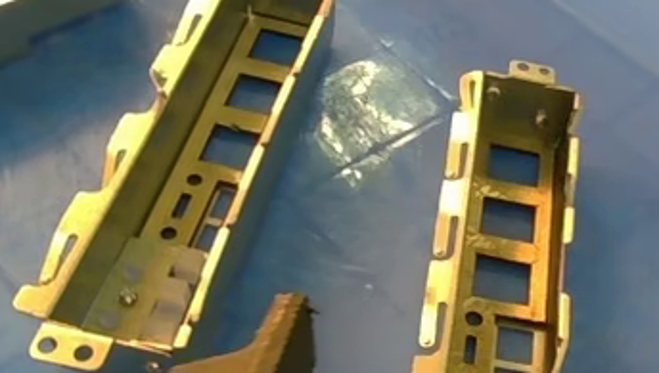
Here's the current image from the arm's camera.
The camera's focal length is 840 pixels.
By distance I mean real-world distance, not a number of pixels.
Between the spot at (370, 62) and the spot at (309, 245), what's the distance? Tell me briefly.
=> I get 78 millimetres.
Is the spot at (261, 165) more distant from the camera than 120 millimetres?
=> Yes
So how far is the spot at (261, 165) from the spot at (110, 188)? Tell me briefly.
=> Roughly 34 millimetres.
